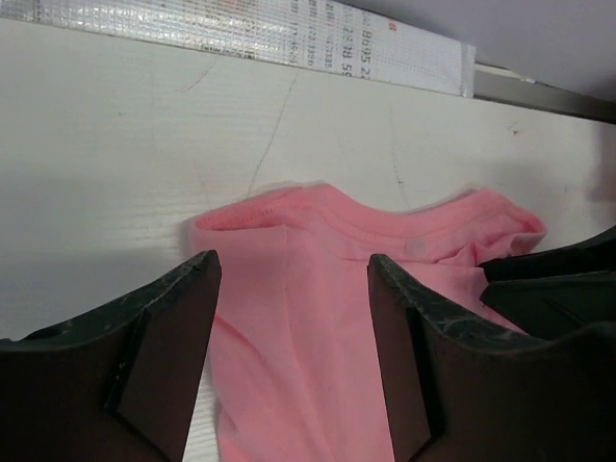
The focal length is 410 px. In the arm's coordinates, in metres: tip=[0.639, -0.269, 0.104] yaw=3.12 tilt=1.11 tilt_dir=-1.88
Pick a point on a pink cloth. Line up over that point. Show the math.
Pink cloth: pixel (294, 365)
Spot straight below the gripper: (236, 265)
Gap right in the picture ≈ 0.035 m
Gap up in the picture ≈ -0.052 m
Picture right, in the arm's axes = (cos(yaw), sin(yaw)) = (cos(3.12), sin(3.12)) = (-1.000, 0.022)
Picture up, in the arm's axes = (-sin(yaw), cos(yaw)) = (-0.022, -1.000)
Move = gap right · picture right + gap up · picture up = 0.035 · (-1.000, 0.022) + (-0.052) · (-0.022, -1.000) = (-0.034, 0.053) m
Target = tip + move = (0.639, -0.269) + (-0.034, 0.053) = (0.605, -0.216) m
Distance to move = √((-0.034)² + 0.053²) = 0.063 m
Lined up already (within 0.02 m)? 0.063 ≥ 0.02, so no
